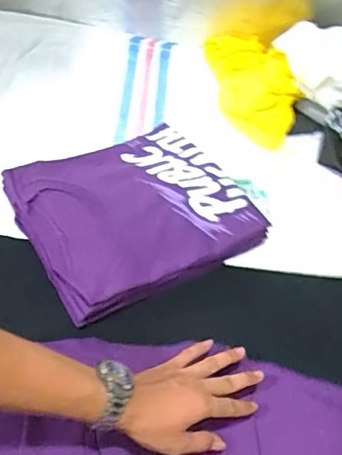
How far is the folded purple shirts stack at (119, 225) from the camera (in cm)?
79.1
